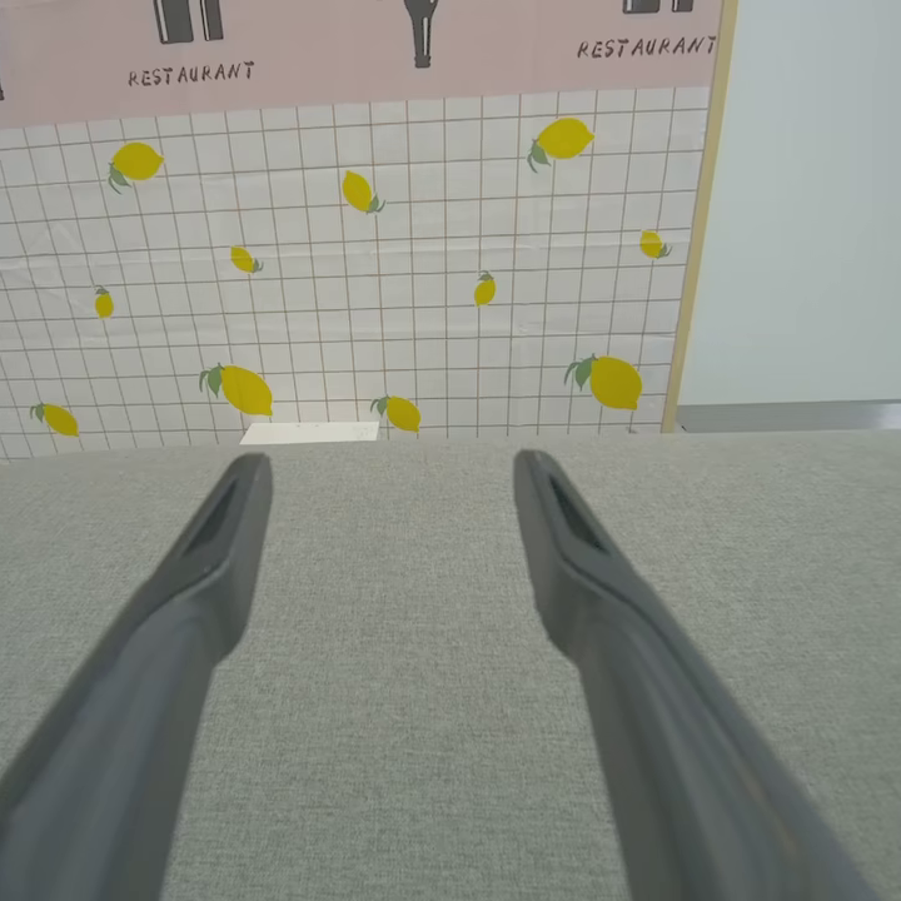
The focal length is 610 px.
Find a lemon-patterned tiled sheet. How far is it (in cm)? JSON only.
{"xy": [183, 277], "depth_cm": 93.0}
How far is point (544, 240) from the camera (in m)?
0.866
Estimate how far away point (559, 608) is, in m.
0.089
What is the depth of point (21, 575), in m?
0.353
